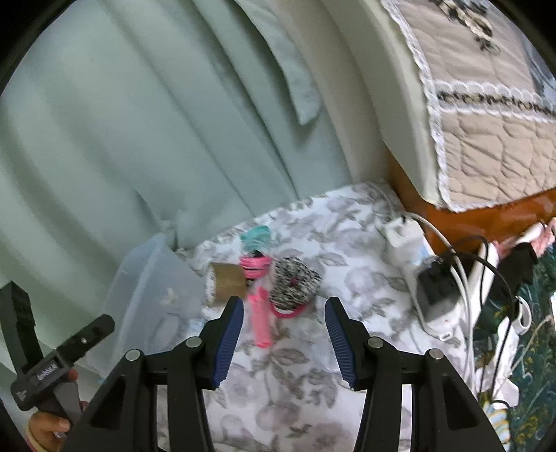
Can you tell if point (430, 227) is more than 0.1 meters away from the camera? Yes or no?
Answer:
yes
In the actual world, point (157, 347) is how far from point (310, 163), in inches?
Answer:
I get 17.8 inches.
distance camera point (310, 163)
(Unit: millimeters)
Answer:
Somewhere near 405 millimeters.
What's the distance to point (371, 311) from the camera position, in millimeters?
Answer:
Roughly 262 millimeters.
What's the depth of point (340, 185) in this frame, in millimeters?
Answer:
Somewhere near 457 millimeters.
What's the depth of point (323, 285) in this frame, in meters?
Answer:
Around 0.327 meters.
